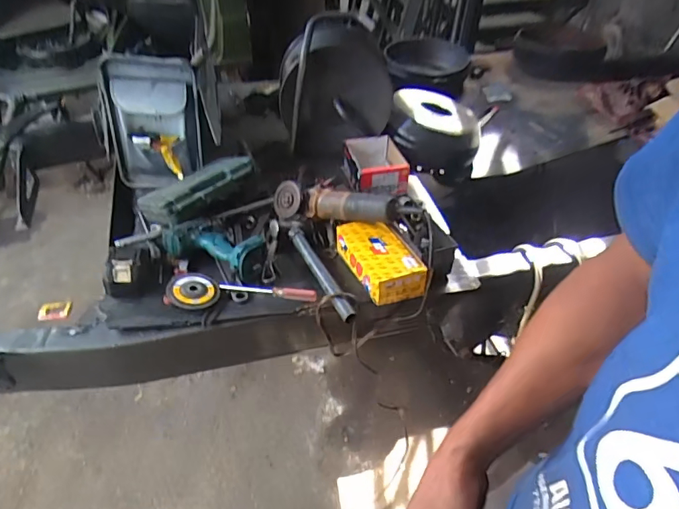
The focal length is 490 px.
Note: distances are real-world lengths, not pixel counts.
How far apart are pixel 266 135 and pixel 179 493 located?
1.031m

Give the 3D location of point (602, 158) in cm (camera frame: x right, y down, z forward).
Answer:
(75.5, -27.5, 144.6)

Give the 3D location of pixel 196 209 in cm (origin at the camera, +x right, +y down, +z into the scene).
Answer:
(-29.5, -9.1, 99.5)

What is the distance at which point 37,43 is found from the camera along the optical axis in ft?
5.975

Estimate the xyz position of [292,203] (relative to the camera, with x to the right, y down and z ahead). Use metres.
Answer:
(-0.101, -0.107, 1.040)

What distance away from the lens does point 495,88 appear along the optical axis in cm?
163.9

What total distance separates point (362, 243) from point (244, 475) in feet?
2.646

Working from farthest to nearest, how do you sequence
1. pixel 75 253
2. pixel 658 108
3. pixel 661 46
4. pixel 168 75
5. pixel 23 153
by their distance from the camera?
pixel 661 46 > pixel 75 253 > pixel 23 153 > pixel 658 108 > pixel 168 75

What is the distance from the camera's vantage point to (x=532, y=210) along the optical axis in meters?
1.504

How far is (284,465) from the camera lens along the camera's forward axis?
134.6 cm

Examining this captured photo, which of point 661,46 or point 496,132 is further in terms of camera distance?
point 661,46

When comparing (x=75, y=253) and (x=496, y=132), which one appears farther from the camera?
(x=75, y=253)

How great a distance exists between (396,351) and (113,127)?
3.350 ft

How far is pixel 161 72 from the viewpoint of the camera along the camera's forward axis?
102.1 centimetres

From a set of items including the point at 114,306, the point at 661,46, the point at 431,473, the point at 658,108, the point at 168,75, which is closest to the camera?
the point at 431,473

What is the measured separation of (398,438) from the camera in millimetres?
1393

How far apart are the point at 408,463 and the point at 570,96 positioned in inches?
47.18

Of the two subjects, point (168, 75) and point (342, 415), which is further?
point (342, 415)

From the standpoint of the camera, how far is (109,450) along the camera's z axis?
1.375 m

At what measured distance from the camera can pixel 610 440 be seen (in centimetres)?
27.0

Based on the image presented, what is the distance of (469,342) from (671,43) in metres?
2.141

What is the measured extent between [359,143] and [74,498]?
1214mm

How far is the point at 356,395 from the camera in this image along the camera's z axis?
59.03 inches
